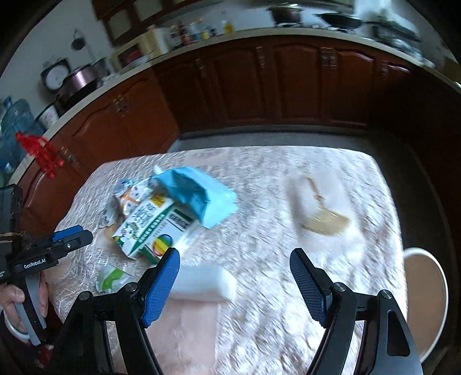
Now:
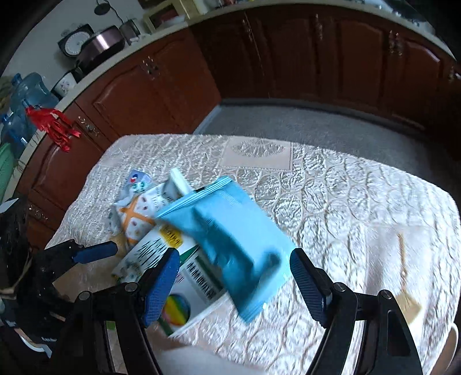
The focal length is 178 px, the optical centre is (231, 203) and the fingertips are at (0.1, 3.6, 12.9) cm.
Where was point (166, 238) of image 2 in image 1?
[154, 202]
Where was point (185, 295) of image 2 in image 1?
[168, 233]
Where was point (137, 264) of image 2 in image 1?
[134, 222]
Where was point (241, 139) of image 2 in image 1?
[197, 150]
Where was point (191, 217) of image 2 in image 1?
[172, 176]
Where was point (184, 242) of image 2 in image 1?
[166, 201]
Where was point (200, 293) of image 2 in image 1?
[179, 228]
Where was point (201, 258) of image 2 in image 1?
[177, 209]
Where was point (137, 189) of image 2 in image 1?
[129, 184]
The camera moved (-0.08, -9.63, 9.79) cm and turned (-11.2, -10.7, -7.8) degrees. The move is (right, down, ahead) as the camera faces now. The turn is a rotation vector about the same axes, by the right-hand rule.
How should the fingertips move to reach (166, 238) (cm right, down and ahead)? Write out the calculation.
Same point in image 1: (154, 202)
Lens distortion: small
With the camera's turn undone = (154, 202) rotated by (11.2, 10.7, 7.8) degrees = (193, 160)
Parallax in y = 160 − 238 = -78 px
Pixels from centre = 160 − 203 = -43 px
Depth = (focal length × move down − pixels from centre × move ahead) ÷ parallax = (178 × (-9.63) − (-43) × 9.79) ÷ (-78) = (-1714.14 − (-420.97)) ÷ (-78) = -1293.17 ÷ (-78) = 16.6 cm
Right of the camera ≈ -6.4 cm
Down from the camera ≈ 3.5 cm
From the fingertips = (right, down, depth) − fingertips = (-6.4, 3.5, 16.6) − (0.1, 3.6, 12.9) = (-6.5, -0.1, 3.7) cm
Between the fingers? no
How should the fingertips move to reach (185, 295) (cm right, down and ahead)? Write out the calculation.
Same point in image 1: (168, 233)
Lens distortion: too large to triangulate
Estimated depth ≈ 13.7 cm
Right of the camera ≈ -4.0 cm
Down from the camera ≈ 8.0 cm
From the fingertips = (right, down, depth) − fingertips = (-4.0, 8.0, 13.7) − (0.1, 3.6, 12.9) = (-4.1, 4.4, 0.8) cm
Between the fingers? no
